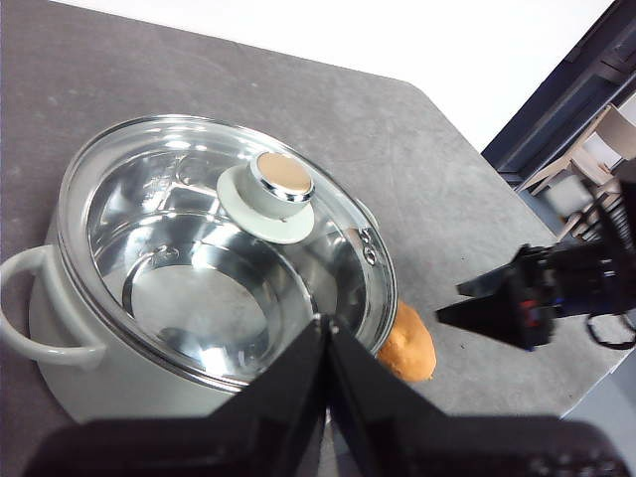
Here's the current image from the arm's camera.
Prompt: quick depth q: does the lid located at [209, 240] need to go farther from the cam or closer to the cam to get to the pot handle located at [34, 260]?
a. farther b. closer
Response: b.

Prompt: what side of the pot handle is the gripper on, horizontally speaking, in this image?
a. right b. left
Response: a.

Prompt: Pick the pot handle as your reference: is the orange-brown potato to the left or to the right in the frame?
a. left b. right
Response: b.

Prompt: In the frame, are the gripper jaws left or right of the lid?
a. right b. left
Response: a.

